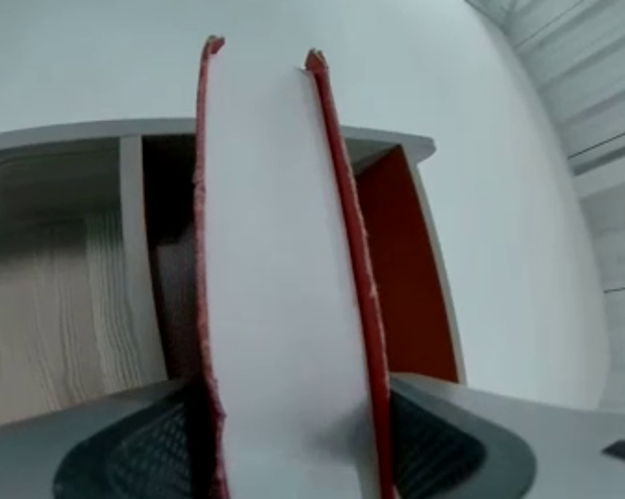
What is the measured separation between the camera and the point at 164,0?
313 mm

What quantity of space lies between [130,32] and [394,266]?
45.9cm

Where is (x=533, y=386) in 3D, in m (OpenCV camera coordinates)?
(0.542, 0.343, 0.558)

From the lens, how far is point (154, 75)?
29.1cm

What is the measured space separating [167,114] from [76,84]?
12.5 cm

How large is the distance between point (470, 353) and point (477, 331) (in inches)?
1.86

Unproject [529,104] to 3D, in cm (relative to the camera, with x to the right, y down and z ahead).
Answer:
(102.2, -65.9, 103.2)

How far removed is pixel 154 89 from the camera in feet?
0.946

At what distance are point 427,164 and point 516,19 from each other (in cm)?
182.2

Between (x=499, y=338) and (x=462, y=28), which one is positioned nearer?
(x=499, y=338)

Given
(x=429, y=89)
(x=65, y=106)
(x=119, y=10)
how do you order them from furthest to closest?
(x=429, y=89)
(x=119, y=10)
(x=65, y=106)

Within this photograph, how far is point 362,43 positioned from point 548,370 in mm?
939

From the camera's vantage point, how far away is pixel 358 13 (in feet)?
1.737

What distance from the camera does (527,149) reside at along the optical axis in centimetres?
83.1

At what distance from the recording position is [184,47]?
1.038 ft

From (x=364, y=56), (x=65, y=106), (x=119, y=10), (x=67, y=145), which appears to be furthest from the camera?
(x=364, y=56)

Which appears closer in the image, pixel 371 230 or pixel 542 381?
pixel 371 230

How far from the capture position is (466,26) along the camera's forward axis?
898 mm

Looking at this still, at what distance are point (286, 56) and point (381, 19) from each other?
1.259 ft

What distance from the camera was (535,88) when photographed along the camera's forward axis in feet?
4.019

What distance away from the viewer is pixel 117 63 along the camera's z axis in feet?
0.883

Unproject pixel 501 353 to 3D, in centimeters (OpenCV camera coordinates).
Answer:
(38.7, 21.6, 50.3)

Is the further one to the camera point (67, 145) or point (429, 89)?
point (429, 89)
